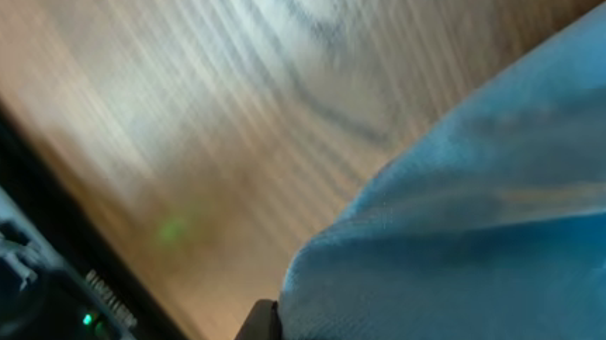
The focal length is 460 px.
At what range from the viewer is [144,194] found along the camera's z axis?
0.230 m

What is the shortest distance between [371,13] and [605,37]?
55 millimetres

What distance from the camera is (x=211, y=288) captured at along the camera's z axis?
25.7 centimetres

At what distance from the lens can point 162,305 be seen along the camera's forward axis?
11.76 inches

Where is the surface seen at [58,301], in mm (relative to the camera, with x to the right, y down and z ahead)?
(-137, 74, 251)

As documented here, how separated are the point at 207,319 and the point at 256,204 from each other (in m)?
0.123

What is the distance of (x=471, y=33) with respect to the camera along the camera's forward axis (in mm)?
118

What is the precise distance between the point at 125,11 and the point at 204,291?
162 mm

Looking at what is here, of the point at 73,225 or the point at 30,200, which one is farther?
the point at 73,225

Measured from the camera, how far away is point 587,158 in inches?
3.91

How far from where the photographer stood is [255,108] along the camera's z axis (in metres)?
0.164

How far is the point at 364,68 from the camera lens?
0.448ft

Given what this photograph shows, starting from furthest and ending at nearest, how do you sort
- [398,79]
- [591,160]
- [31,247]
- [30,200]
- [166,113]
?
[31,247] > [30,200] > [166,113] > [398,79] > [591,160]

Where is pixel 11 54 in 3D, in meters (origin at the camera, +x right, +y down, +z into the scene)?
(-0.136, -0.054, 0.207)

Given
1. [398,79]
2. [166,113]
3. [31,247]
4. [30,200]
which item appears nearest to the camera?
[398,79]

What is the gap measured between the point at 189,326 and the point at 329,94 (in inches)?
8.47

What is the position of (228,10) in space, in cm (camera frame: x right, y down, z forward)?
(-2.4, -5.1, 14.5)

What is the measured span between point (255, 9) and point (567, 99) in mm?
90

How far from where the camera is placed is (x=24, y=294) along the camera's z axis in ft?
0.818

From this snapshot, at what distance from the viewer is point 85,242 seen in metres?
0.272

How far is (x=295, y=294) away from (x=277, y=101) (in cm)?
8.5

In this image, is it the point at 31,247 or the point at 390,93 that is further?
the point at 31,247

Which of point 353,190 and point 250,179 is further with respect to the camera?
point 250,179
